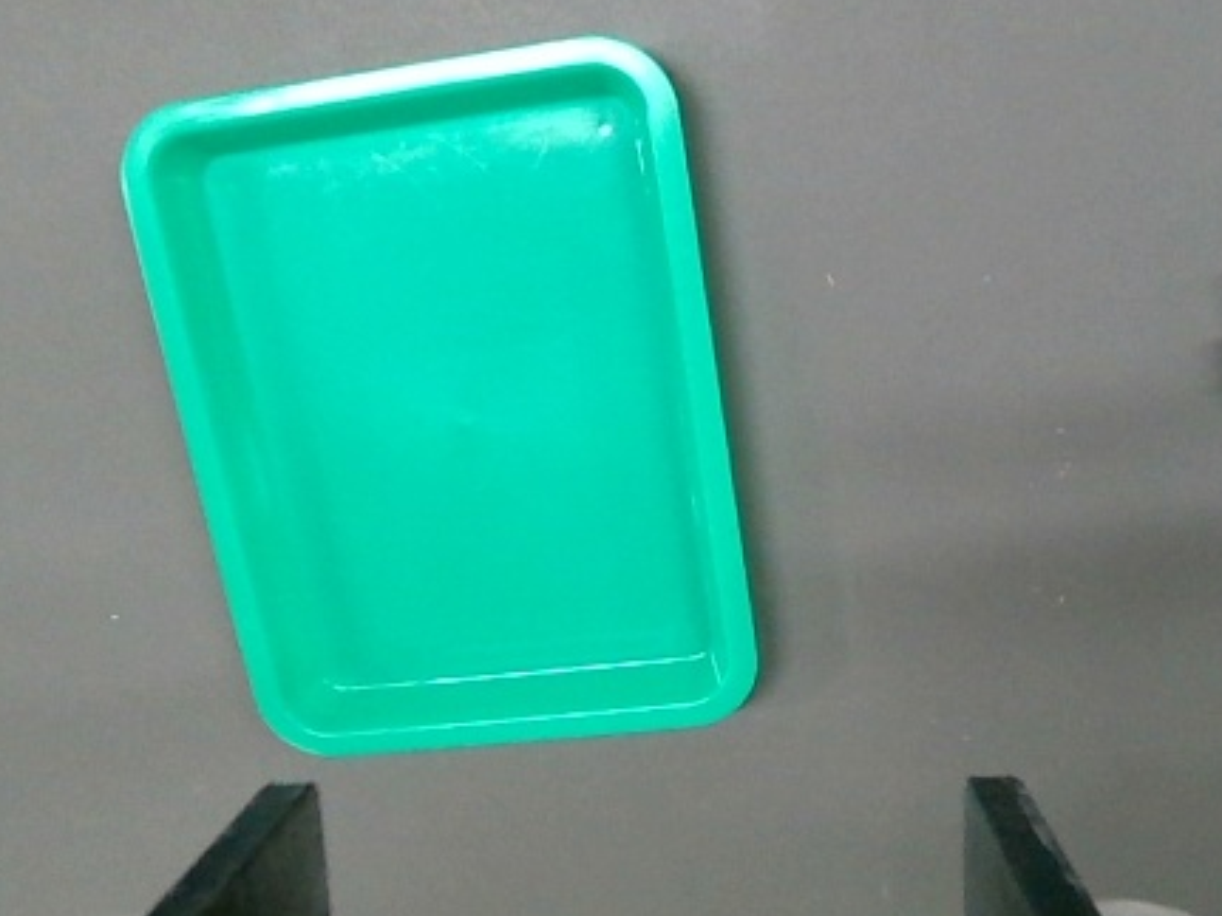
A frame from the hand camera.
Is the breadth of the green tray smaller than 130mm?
no
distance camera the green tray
538mm
